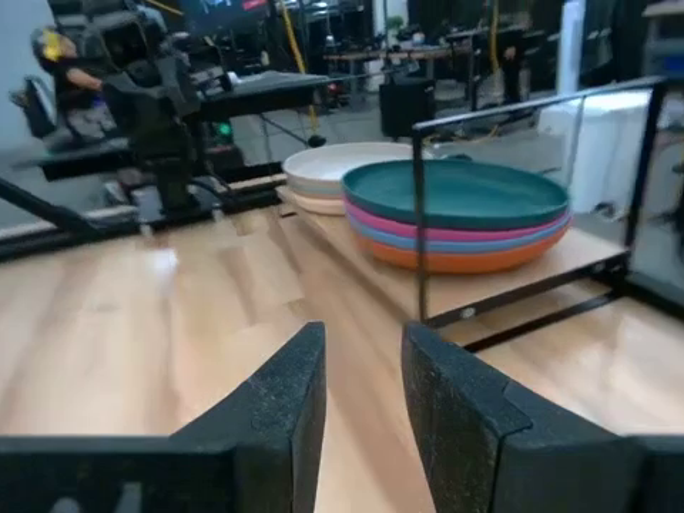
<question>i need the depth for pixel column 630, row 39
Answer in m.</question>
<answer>roughly 4.258 m</answer>
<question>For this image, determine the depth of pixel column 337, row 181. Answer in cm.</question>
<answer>roughly 51.3 cm</answer>
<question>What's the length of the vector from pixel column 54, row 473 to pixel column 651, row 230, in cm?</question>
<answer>roughly 271.7 cm</answer>
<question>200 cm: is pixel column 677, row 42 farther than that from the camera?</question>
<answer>yes</answer>
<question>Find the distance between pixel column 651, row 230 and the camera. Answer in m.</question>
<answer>roughly 2.277 m</answer>
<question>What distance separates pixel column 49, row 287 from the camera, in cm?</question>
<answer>roughly 54.3 cm</answer>
